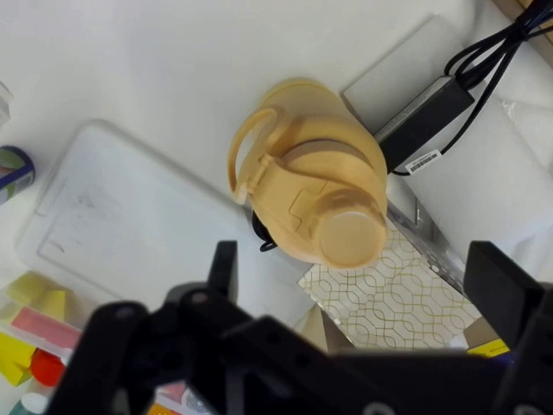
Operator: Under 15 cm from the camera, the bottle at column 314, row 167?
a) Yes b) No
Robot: b
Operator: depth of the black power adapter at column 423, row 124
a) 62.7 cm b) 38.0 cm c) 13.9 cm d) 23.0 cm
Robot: b
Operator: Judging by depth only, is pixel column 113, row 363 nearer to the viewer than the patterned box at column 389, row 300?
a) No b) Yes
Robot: b
